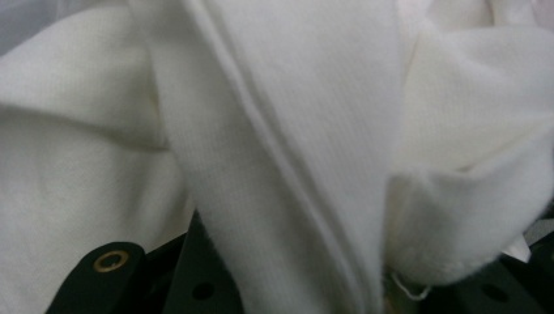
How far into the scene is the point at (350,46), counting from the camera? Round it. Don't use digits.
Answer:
Three inches.
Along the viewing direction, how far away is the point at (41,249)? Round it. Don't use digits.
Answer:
Four inches.
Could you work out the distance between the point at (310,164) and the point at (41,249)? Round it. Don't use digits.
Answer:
Four inches.
